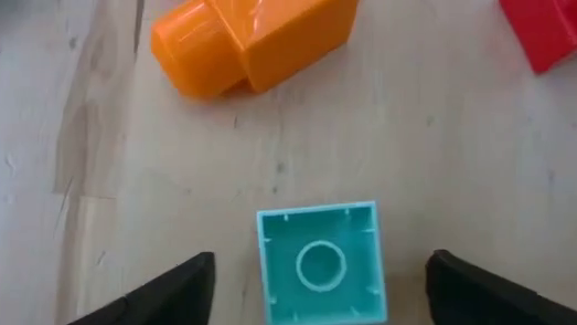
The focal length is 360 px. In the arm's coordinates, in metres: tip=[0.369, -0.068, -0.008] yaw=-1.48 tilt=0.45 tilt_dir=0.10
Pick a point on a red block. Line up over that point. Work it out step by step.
Red block: at (562, 27)
Where the gripper would land: (319, 264)
Error right in the image ≈ 0.073 m
Error up in the image ≈ 0.070 m
Image right, in the arm's axes = (cos(yaw), sin(yaw)) = (cos(-1.48), sin(-1.48)) = (0.091, -0.996)
Image up, in the arm's axes = (-sin(yaw), cos(yaw)) = (0.996, 0.091)
Move = error right × image right + error up × image up = 0.073 × (0.091, -0.996) + 0.070 × (0.996, 0.091) = (0.076, -0.066) m
New position = tip + move = (0.369, -0.068) + (0.076, -0.066) = (0.445, -0.134) m
Distance to move = √(0.076² + (-0.066)²) = 0.101 m
Lined up to begin with (within 0.02 m)? 0.101 ≥ 0.02, so no
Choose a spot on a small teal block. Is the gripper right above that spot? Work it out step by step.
Small teal block: at (319, 241)
Where the gripper would land: (319, 264)
Error right in the image ≈ -0.001 m
Error up in the image ≈ 0.007 m
Image right, in the arm's axes = (cos(yaw), sin(yaw)) = (cos(-1.48), sin(-1.48)) = (0.091, -0.996)
Image up, in the arm's axes = (-sin(yaw), cos(yaw)) = (0.996, 0.091)
Move = error right × image right + error up × image up = -0.001 × (0.091, -0.996) + 0.007 × (0.996, 0.091) = (0.007, 0.002) m
New position = tip + move = (0.369, -0.068) + (0.007, 0.002) = (0.376, -0.066) m
Distance to move = √(0.007² + 0.002²) = 0.007 m
Lined up (within 0.02 m)? 0.007 < 0.02, so yes
